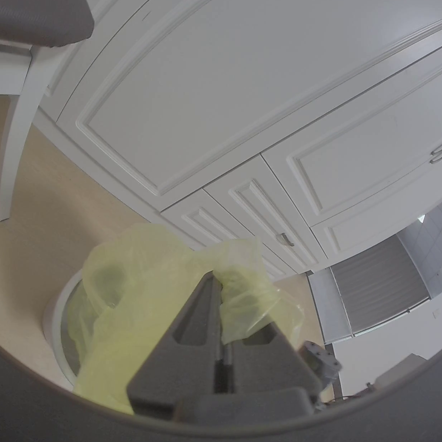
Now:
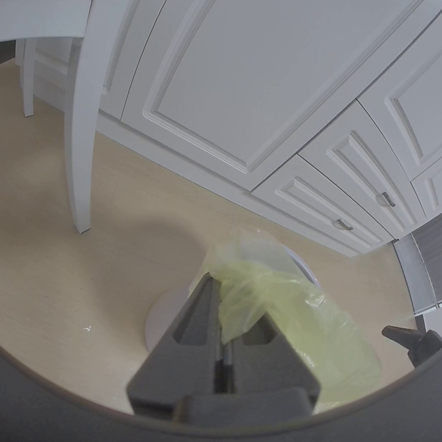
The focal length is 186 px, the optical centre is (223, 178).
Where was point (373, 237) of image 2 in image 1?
[276, 270]
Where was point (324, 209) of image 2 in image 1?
[226, 238]
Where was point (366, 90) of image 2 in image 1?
[270, 148]
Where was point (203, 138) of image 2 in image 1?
[123, 158]
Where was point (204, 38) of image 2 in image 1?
[139, 75]
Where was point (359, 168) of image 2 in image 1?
[258, 210]
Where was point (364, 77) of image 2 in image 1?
[270, 137]
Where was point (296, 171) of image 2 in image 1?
[201, 202]
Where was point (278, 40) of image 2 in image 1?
[199, 93]
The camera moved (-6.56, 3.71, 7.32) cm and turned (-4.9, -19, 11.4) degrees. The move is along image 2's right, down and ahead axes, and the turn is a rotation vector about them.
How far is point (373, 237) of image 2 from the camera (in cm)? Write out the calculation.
Match in image 1: (276, 270)
Lens distortion: too large to triangulate
Depth by eye ≈ 67.9 cm
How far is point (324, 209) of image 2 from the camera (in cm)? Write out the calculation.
Match in image 1: (226, 238)
Lens distortion: too large to triangulate
Depth by eye ≈ 56.2 cm
